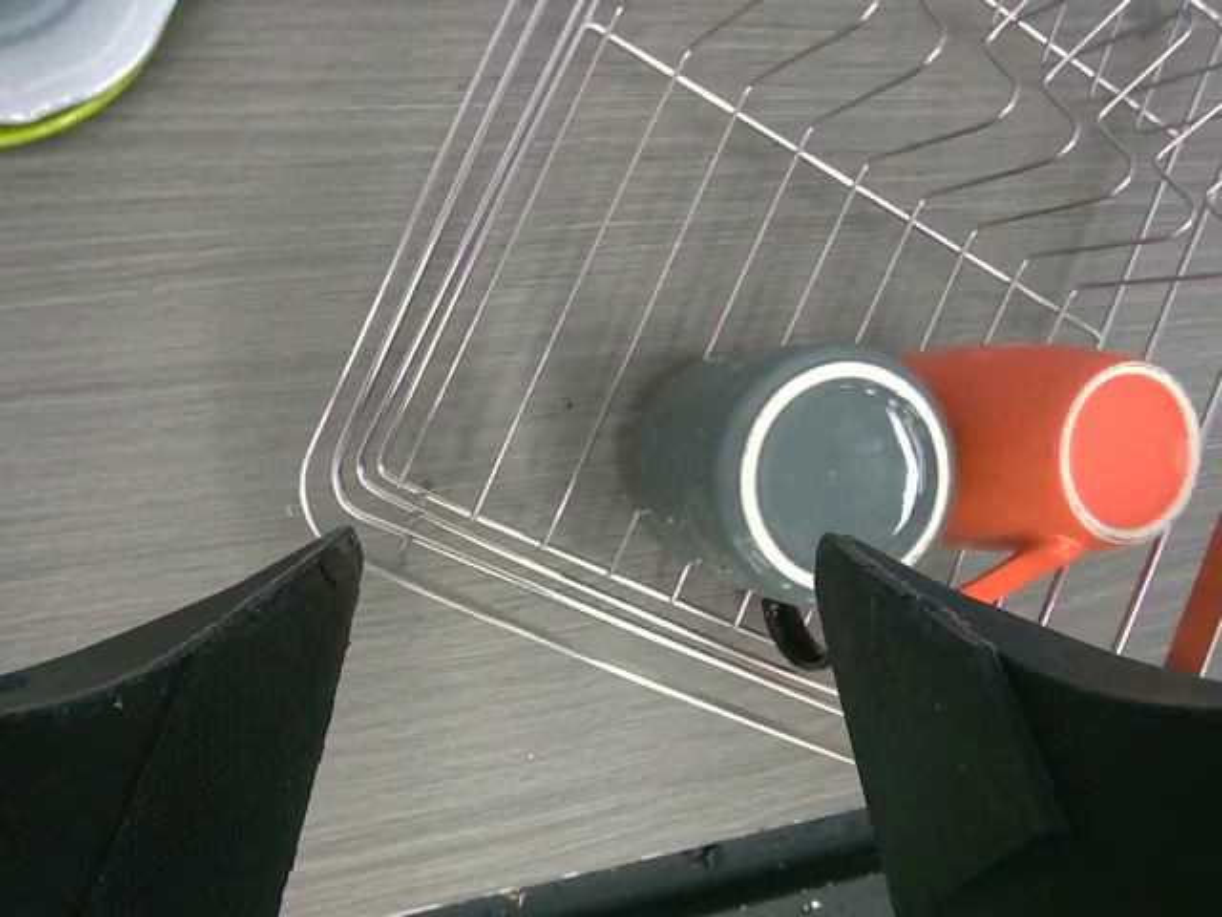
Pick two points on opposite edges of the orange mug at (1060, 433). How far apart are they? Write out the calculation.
Actual size ≈ 6.8 cm
Edges: (1040, 345), (1087, 548)
Size in pixels = sqrt((1087 - 1040)^2 + (548 - 345)^2) = 208 px
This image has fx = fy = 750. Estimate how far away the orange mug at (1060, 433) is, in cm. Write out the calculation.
Depth = focal length * actual size / size in pixels = 750 * 6.8 / 208 = 24.5 cm
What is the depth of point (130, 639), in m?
0.094
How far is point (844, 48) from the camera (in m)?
0.343
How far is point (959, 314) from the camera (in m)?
0.362
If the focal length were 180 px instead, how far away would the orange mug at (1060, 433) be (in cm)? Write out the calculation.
Depth = focal length * actual size / size in pixels = 180 * 6.8 / 208 = 5.9 cm
